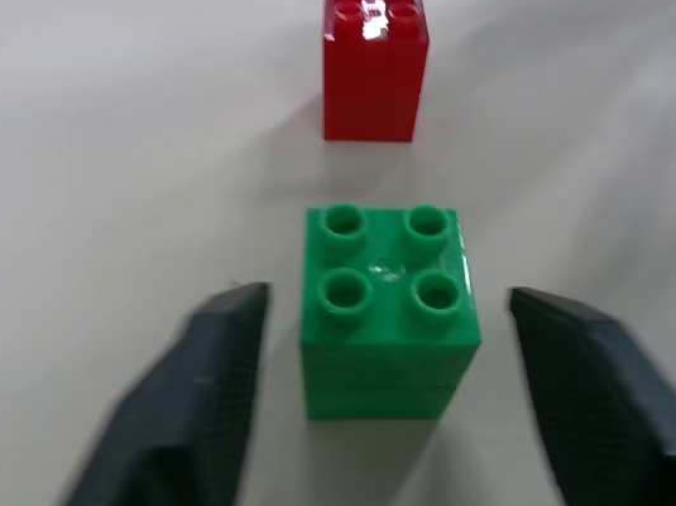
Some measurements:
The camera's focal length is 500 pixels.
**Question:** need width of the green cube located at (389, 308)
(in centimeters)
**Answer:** 3.2 centimeters.

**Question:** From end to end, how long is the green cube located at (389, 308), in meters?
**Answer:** 0.048 meters.

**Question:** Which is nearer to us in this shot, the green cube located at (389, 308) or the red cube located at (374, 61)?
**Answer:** The green cube.

